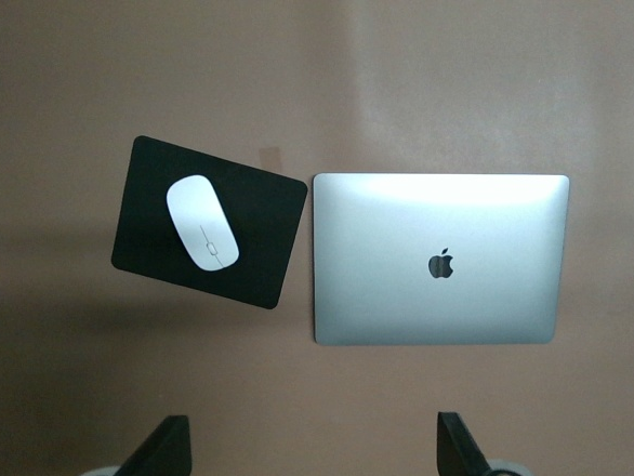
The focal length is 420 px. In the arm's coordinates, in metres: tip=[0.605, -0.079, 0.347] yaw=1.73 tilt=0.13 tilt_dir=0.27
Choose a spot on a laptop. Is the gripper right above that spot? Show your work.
Laptop: at (437, 259)
Where the gripper would land: (329, 254)
Offset right in the picture ≈ 0.131 m
Offset up in the picture ≈ -0.008 m
Picture right, in the arm's axes = (cos(yaw), sin(yaw)) = (cos(1.73), sin(1.73)) = (-0.159, 0.987)
Picture up, in the arm's axes = (-sin(yaw), cos(yaw)) = (-0.987, -0.159)
Move = offset right * picture right + offset up * picture up = 0.131 * (-0.159, 0.987) + (-0.008) * (-0.987, -0.159) = (-0.013, 0.131) m
New position = tip + move = (0.605, -0.079) + (-0.013, 0.131) = (0.592, 0.052) m
Distance to move = sqrt((-0.013)^2 + 0.131^2) = 0.132 m
Lined up (within 0.02 m)? 0.132 >= 0.02, so no
